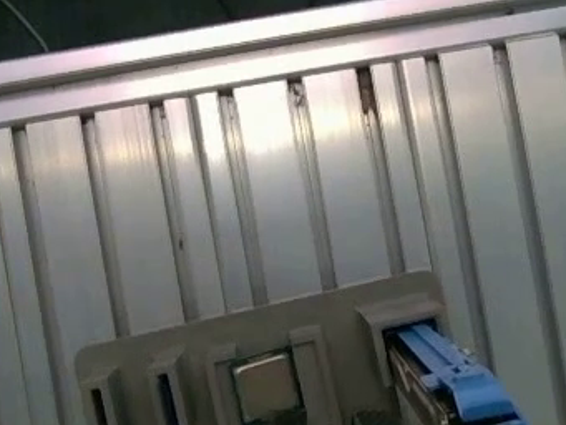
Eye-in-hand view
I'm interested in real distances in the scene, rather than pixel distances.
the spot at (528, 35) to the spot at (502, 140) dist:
6.3 cm
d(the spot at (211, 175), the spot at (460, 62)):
15.7 cm
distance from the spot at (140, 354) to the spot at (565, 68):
29.3 cm
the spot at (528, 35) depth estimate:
37.6 cm
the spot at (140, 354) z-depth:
36.7 cm
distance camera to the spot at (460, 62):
37.5 cm
